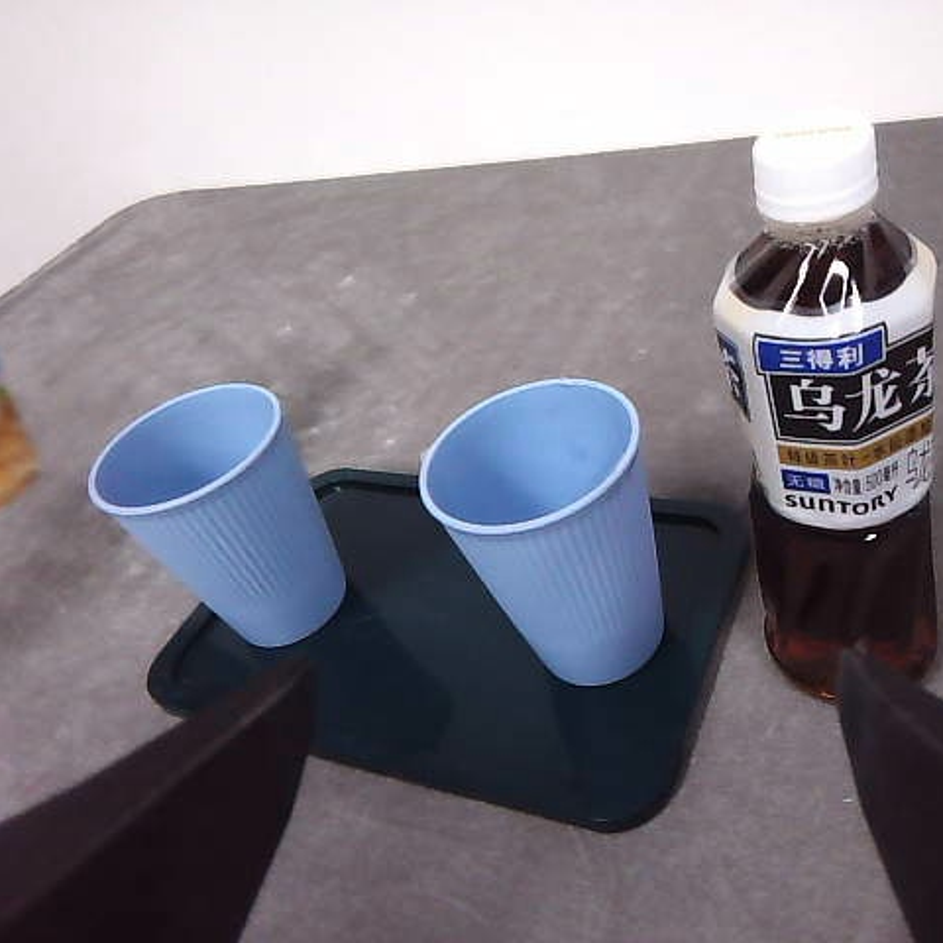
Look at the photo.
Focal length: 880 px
Query: If a scanner swept across the photo starting from its left edge, which would it reach first, the cup near x=266, y=539 or the bottle near x=824, y=303?
a) the cup
b) the bottle
Result: a)
Query: To spot the cup near x=266, y=539 near the end of an edge-to-edge sweep of the photo, should the sweep begin at the left or right edge?
a) right
b) left
Result: a)
Query: If this were one lens of a stereo pair, which would show the larger disparity between left and right images: the cup near x=266, y=539 or the bottle near x=824, y=303?
a) the cup
b) the bottle
Result: b)
